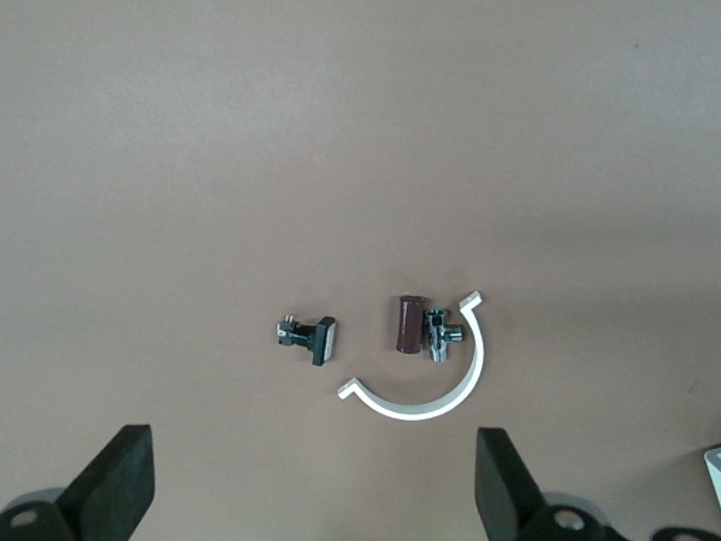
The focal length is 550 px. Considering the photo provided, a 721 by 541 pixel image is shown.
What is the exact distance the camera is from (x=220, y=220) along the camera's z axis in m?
0.628

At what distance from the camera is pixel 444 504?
68.5 centimetres

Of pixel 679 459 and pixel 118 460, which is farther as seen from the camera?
pixel 679 459

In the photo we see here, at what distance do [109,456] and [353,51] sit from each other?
20.82 inches

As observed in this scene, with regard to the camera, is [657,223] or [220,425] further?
[220,425]

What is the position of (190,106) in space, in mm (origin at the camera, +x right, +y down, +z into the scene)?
(-190, -183, 602)

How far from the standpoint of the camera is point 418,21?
0.568 meters

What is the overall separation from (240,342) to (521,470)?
1.842ft

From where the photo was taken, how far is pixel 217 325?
65.5 centimetres

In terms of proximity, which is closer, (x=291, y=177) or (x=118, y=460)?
(x=118, y=460)

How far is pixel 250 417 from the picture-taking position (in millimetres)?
678

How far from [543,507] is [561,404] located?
57.6cm

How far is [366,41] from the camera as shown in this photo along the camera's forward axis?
57.5 centimetres

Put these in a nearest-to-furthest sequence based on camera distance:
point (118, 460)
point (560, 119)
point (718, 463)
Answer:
point (118, 460), point (560, 119), point (718, 463)

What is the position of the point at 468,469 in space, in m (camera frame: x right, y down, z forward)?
(0.129, 0.240, 0.673)

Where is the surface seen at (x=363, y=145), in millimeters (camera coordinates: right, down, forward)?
(3, -138, 599)

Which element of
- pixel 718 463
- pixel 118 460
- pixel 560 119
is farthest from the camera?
pixel 718 463

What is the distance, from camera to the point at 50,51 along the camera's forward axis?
598 millimetres

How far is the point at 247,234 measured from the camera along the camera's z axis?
629mm

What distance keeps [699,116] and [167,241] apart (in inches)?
23.48

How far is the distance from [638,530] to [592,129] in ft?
1.577

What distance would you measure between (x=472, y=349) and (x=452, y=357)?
0.98 inches

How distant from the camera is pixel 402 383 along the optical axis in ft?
2.150
